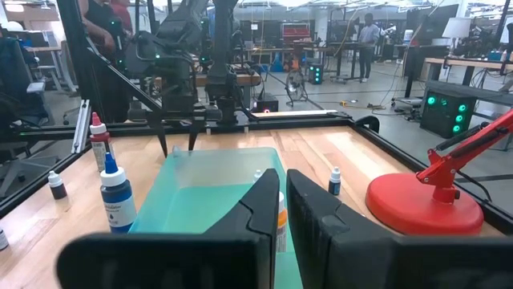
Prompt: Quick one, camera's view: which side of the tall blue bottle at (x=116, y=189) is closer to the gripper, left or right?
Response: right

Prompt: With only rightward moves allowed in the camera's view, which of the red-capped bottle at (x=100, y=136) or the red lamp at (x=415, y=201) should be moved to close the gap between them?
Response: the red-capped bottle

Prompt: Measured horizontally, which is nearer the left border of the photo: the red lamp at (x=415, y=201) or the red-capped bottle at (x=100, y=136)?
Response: the red-capped bottle

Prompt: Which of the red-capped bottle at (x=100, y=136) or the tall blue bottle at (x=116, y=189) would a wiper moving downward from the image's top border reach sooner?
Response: the red-capped bottle

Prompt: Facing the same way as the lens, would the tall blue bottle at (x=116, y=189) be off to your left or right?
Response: left

